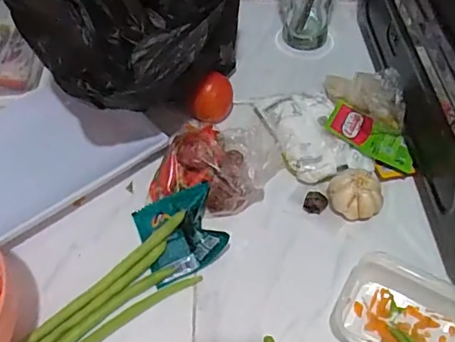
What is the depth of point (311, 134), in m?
0.513
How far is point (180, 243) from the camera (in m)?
0.433
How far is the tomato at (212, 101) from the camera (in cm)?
53.6
